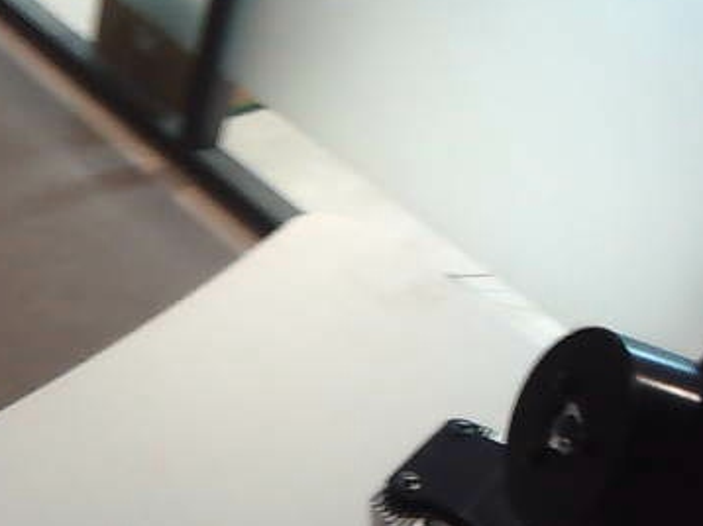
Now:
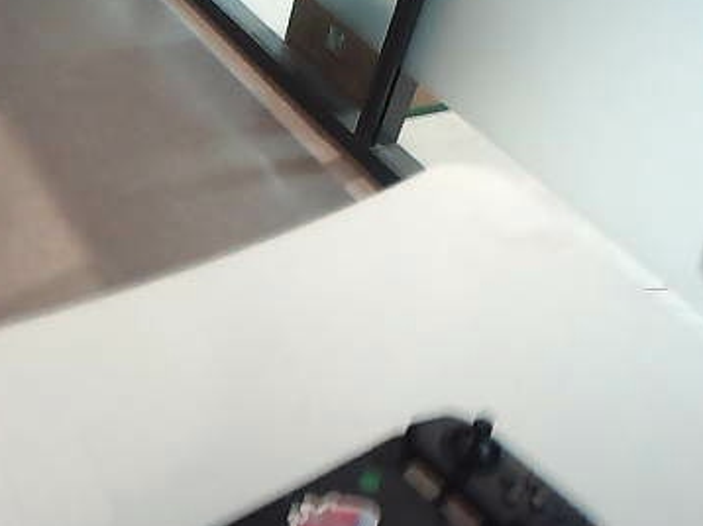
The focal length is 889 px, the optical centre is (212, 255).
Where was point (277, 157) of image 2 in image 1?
[99, 170]
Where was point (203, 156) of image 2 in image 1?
[16, 174]
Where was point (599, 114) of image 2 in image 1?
[417, 114]
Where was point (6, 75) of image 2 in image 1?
out of view
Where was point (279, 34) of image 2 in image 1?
[83, 36]
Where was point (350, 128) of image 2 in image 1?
[170, 134]
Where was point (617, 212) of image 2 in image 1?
[441, 209]
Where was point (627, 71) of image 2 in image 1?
[440, 71]
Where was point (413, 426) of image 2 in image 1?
out of view
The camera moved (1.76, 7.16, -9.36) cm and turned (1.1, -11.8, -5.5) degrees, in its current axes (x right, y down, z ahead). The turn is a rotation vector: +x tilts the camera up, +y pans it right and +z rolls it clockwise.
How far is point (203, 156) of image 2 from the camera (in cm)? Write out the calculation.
Match in image 1: (16, 174)
Lens distortion: small
Without the rotation = (16, 174) rotated by (-1.1, 11.8, 5.5) degrees = (210, 184)
Shift in y = 184 - 156 = 28 px
Pixels from centre = 184 - 255 = -71 px
Depth = (focal length · move down - pixels from centre · move ahead) / shift = (889 · 7.16 - (-71) · (-9.36)) / 28 = (6365.24 - 664.56) / 28 = 5700.68 / 28 = 203.6 cm
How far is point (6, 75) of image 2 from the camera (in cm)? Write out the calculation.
Match in image 1: out of view, so can't triangulate
Estimated depth ≈ 216.3 cm
